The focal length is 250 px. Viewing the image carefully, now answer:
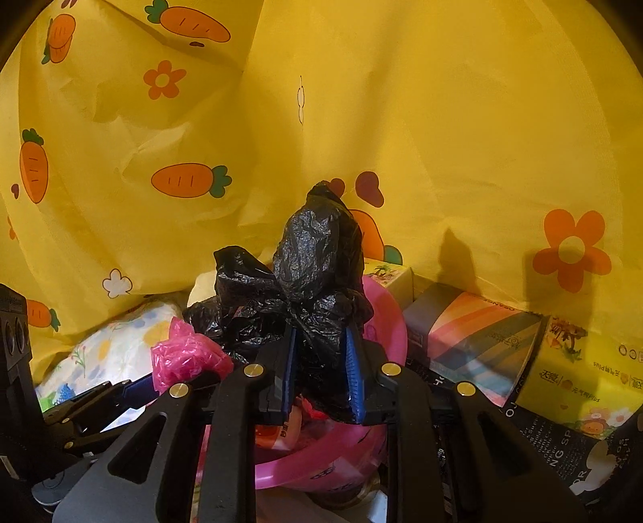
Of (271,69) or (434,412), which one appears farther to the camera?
(271,69)

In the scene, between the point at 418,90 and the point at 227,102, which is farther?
the point at 227,102

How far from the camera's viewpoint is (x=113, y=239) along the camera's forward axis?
35.9cm

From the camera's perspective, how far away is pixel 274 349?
0.296ft

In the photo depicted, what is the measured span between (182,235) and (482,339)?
54.1 centimetres

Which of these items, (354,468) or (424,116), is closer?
(354,468)

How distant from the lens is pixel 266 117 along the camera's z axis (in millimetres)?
383

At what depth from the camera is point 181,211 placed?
45.8cm

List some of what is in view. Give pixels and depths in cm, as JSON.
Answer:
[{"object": "crumpled black plastic bag", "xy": [314, 266], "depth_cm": 10.6}]

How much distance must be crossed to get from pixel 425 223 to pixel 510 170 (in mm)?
126

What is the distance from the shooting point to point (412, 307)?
27.3 centimetres

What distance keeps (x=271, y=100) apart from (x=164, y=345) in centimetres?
39.3

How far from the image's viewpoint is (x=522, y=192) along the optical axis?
0.490 feet

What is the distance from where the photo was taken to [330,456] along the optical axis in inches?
3.82

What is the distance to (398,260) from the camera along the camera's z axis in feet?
1.095

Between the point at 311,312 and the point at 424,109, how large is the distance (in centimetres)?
20.9

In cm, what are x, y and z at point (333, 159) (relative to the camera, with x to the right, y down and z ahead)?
(1.7, -13.1, 29.3)

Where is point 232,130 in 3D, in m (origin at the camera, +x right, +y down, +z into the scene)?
(-0.171, -0.262, 0.419)
